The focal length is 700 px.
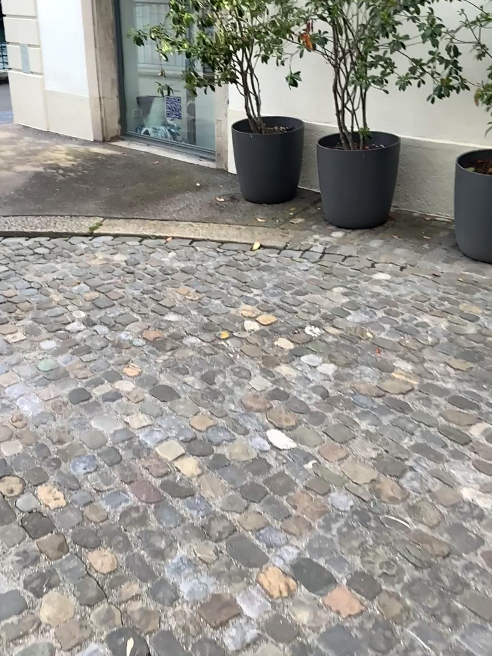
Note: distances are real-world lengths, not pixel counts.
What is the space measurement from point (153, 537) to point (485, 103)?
297cm

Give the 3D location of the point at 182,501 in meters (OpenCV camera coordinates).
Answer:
(-0.20, 0.55, 2.26)

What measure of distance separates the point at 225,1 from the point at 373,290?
1.83 m

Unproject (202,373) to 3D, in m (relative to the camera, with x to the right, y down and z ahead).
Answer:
(-0.18, 0.19, 2.99)

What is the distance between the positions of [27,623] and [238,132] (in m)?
3.71

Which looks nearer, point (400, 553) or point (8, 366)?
point (400, 553)

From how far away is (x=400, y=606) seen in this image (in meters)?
1.86

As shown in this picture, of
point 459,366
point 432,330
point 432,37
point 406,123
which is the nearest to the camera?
point 459,366

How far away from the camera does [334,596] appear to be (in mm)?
1892

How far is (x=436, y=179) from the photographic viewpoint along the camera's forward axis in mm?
4606

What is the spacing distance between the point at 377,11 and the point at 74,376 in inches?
104

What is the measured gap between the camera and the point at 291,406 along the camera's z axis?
273 centimetres

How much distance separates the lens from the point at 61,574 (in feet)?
6.59

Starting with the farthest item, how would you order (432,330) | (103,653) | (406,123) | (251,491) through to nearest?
(406,123)
(432,330)
(251,491)
(103,653)

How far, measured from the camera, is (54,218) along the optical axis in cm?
490

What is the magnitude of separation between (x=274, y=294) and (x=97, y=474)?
1.60m

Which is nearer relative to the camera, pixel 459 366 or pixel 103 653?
pixel 103 653

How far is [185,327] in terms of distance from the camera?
133 inches

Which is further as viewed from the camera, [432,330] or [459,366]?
[432,330]

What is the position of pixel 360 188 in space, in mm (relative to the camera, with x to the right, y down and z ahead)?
(725, -880, 4394)

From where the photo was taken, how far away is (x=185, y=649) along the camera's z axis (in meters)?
1.77

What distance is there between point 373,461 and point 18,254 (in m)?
2.84

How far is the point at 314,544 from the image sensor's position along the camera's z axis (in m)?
2.07
